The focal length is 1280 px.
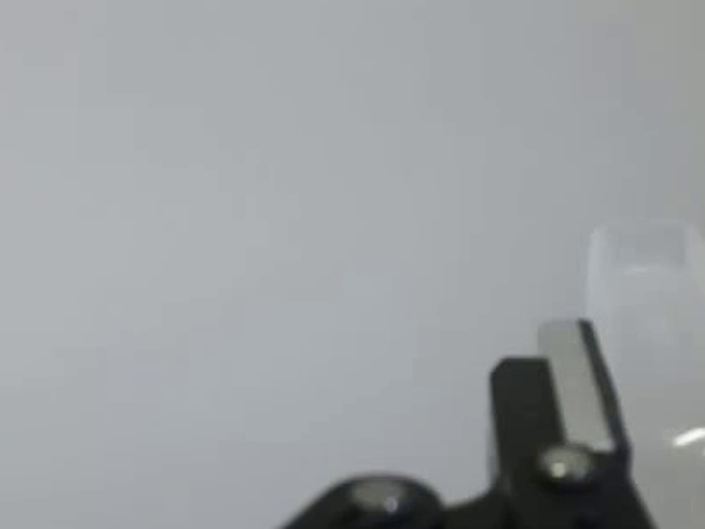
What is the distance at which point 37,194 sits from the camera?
755mm

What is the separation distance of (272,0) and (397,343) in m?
0.243

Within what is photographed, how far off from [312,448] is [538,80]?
303 mm

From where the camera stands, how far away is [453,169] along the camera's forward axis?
879 millimetres

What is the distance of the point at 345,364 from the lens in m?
0.856

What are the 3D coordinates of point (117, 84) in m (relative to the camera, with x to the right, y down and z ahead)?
(-0.138, -0.107, 0.769)

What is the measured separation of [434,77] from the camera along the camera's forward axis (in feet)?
2.841

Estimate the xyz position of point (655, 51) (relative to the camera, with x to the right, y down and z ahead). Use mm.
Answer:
(227, -160, 945)

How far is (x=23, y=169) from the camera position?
74.9cm

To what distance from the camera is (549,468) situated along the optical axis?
12.6cm

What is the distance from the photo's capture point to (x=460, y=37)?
0.872 m

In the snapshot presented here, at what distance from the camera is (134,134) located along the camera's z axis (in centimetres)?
77.7

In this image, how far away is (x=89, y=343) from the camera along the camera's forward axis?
0.780 m

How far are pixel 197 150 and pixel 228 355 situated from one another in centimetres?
13.2

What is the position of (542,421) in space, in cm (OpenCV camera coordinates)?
(2.1, 1.8, 14.1)

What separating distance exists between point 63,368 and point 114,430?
5.1 centimetres

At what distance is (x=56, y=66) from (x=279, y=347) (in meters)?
0.224

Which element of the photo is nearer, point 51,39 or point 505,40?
point 51,39

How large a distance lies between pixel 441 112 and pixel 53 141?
0.863ft
